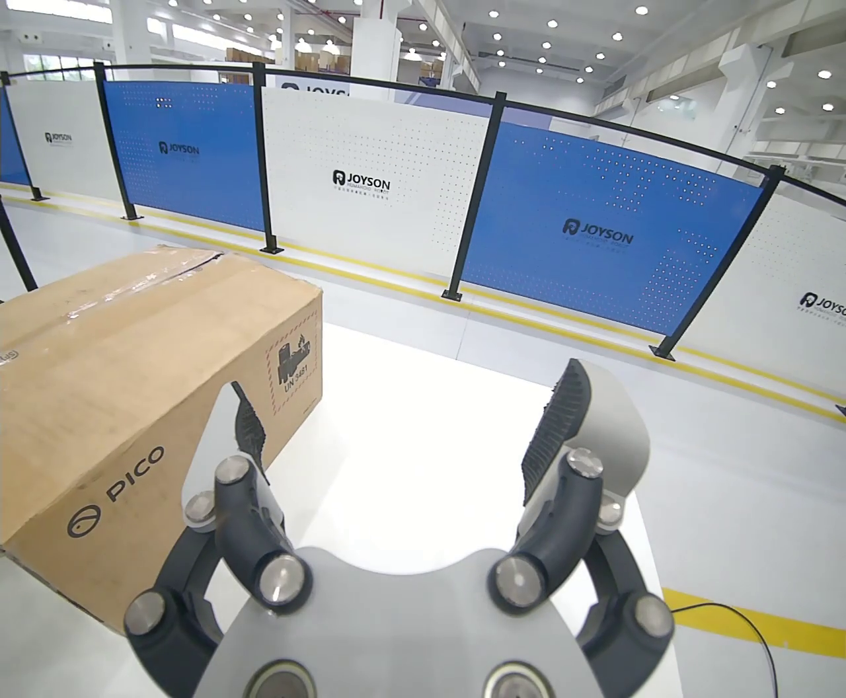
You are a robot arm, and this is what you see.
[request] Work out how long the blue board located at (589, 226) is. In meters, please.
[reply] 1.414 m
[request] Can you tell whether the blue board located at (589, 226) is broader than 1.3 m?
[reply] no
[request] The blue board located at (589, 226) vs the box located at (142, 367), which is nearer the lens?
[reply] the box
